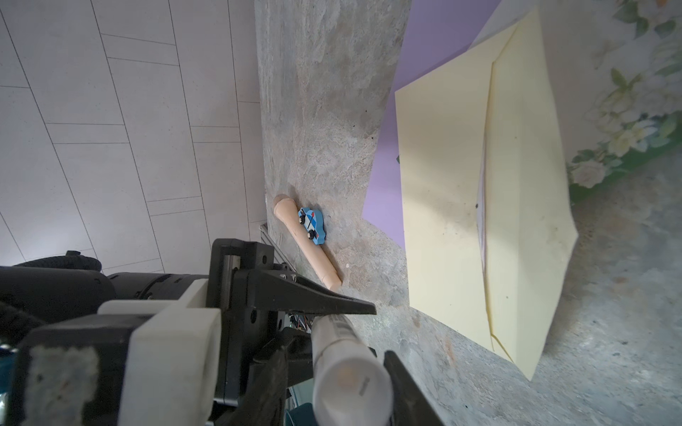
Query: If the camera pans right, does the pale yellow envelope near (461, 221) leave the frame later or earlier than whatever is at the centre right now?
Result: later
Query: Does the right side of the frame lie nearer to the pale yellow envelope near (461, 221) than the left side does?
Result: yes
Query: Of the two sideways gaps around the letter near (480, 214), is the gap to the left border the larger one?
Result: yes
